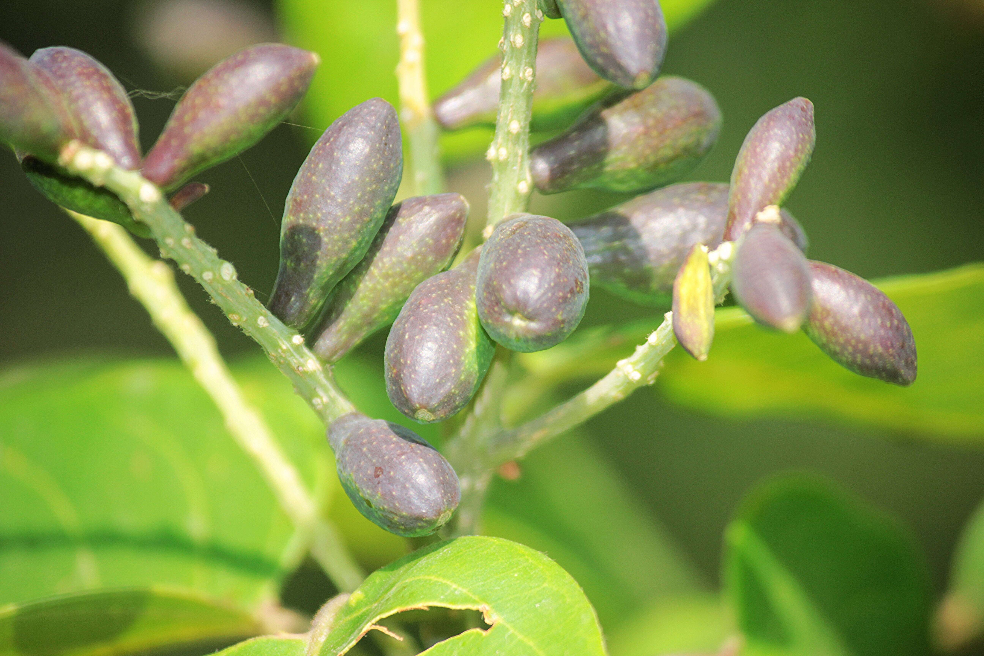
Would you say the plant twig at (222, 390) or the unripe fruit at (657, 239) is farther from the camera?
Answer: the plant twig
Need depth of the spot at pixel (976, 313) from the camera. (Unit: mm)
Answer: about 172 millimeters
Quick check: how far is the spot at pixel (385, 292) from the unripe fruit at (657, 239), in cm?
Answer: about 3.1 centimeters
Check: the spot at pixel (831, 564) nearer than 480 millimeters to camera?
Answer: yep
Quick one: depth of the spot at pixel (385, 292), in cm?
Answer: about 13.9 centimeters
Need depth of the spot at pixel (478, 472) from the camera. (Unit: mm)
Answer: about 148 millimeters
